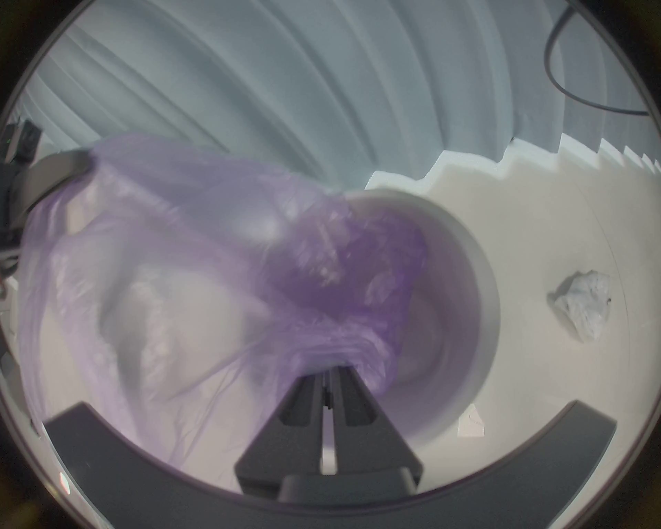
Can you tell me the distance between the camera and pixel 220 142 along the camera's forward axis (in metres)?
0.352

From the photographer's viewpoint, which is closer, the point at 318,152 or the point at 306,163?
the point at 318,152

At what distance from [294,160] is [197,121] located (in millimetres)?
279

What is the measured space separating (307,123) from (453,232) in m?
0.364

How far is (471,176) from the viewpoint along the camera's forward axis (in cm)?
34.4

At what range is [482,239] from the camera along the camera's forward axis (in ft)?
0.929

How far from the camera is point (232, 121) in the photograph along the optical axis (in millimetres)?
321

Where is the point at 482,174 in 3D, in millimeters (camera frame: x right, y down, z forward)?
(383, -225, 327)

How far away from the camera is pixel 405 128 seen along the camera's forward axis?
11.58 inches

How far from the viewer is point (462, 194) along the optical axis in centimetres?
34.4

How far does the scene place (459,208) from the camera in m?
0.337

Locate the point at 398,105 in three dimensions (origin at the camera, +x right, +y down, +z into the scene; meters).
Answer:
(0.133, -0.304, 0.257)

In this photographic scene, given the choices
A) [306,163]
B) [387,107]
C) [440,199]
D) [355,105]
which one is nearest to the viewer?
[387,107]

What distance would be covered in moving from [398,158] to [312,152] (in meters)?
0.211

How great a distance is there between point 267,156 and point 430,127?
1.363 ft

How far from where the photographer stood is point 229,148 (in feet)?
1.213

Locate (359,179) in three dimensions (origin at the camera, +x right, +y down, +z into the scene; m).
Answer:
(0.086, -0.239, 0.466)

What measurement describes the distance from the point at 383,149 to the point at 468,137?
217mm

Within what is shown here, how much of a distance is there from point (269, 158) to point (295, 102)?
0.178 m

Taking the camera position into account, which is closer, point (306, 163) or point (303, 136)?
point (303, 136)

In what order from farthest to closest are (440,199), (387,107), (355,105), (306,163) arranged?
1. (306,163)
2. (440,199)
3. (355,105)
4. (387,107)

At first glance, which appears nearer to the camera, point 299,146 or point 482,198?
point 482,198

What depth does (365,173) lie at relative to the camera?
0.477 meters
